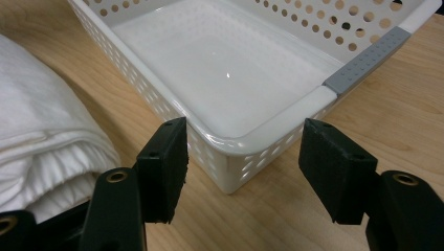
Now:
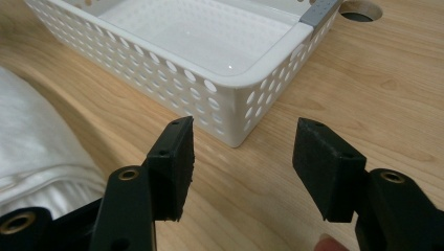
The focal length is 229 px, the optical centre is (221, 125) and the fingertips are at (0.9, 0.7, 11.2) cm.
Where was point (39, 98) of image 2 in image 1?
[56, 76]
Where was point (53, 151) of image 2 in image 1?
[75, 117]
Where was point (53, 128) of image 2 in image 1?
[73, 100]
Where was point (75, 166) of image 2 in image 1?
[94, 133]
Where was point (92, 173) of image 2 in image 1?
[107, 142]
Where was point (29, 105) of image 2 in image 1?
[51, 79]
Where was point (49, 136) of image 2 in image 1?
[70, 105]
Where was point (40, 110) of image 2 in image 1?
[59, 84]
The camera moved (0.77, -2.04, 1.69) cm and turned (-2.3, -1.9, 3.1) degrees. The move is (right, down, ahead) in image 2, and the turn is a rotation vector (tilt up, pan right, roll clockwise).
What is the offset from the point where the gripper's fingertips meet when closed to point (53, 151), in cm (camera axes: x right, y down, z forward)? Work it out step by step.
Same point in image 1: (75, 117)
Lens distortion: small
Without the rotation = (75, 117) rotated by (2.3, 1.9, -3.1) degrees = (85, 116)
Disparity in y = 116 − 151 = -35 px
Pixels from centre = 116 − 125 = -9 px
Depth = (focal length × move down − pixels from centre × move ahead) ÷ disparity = (229 × (-2.04) − (-9) × 1.69) ÷ (-35) = (-467.16 − (-15.21)) ÷ (-35) = -451.95 ÷ (-35) = 12.9 cm
Right of the camera = (x − centre x) × depth ÷ focal length = (53 − 221) × 12.9 ÷ 229 = -9.5 cm
Down from the camera = (y − centre y) × depth ÷ focal length = (151 − 125) × 12.9 ÷ 229 = 1.5 cm
From the fingertips = (right, down, depth) − fingertips = (-9.5, 1.5, 12.9) − (0.9, 0.7, 11.2) = (-10.4, 0.8, 1.7) cm
Between the fingers? no
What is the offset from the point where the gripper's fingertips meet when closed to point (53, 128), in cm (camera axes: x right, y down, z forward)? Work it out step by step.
Same point in image 1: (73, 100)
Lens distortion: small
Without the rotation = (73, 100) rotated by (2.3, 1.9, -3.1) degrees = (82, 99)
Disparity in x = 82 − 53 = 29 px
Pixels from centre = 82 − 221 = -139 px
Depth = (focal length × move right − pixels from centre × move ahead) ÷ disparity = (229 × 0.77 − (-139) × 1.69) ÷ 29 = (176.33 − (-234.91)) ÷ 29 = 411.24 ÷ 29 = 14.2 cm
Right of the camera = (x − centre x) × depth ÷ focal length = (53 − 221) × 14.2 ÷ 229 = -10.4 cm
Down from the camera = (y − centre y) × depth ÷ focal length = (128 − 125) × 14.2 ÷ 229 = 0.2 cm
From the fingertips = (right, down, depth) − fingertips = (-10.4, 0.2, 14.2) − (0.9, 0.7, 11.2) = (-11.3, -0.5, 3.0) cm
Between the fingers? no
